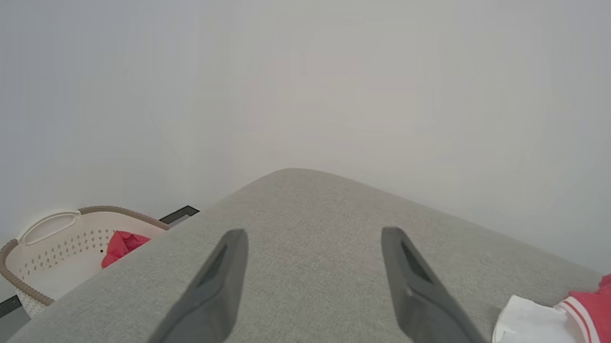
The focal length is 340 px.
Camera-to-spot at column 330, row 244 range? ~0.370 meters
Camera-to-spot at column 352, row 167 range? ~0.755 meters
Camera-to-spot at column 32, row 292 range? ~0.498 meters
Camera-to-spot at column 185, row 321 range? ~0.070 meters
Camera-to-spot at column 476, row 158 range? ~0.641 meters
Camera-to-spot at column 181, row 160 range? ~0.930 meters
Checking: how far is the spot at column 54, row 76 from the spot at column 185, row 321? ~0.675 meters
